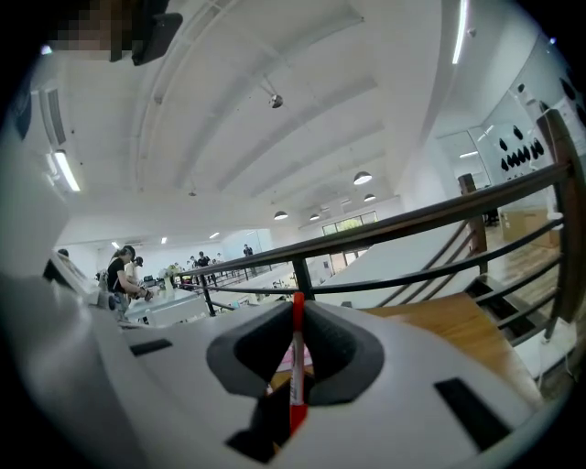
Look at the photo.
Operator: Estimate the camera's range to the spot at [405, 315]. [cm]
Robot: Somewhere near 30.3 centimeters.
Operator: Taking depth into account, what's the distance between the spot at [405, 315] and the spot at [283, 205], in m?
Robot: Looks like 5.746 meters.
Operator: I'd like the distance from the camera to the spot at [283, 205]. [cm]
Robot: Close to 579.2 centimeters.
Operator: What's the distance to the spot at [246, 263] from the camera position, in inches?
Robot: Somewhere near 32.4 inches.
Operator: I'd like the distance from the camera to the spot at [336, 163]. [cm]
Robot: Close to 417.6 centimeters.
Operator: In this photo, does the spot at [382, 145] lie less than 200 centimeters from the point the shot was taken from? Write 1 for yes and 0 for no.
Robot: 0
